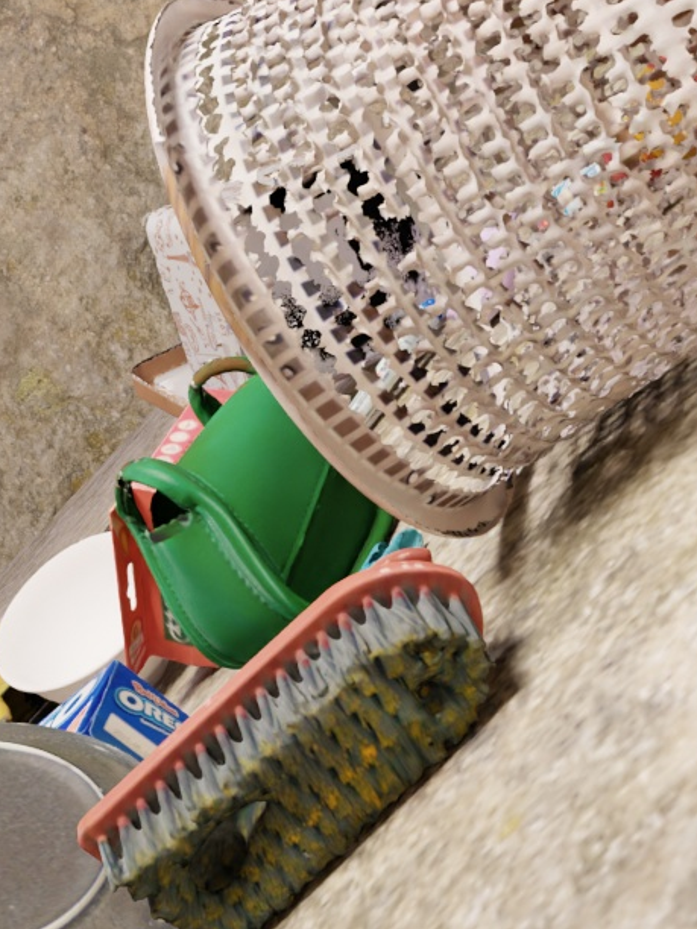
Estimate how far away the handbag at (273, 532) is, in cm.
64.0
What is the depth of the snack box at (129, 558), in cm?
73.6
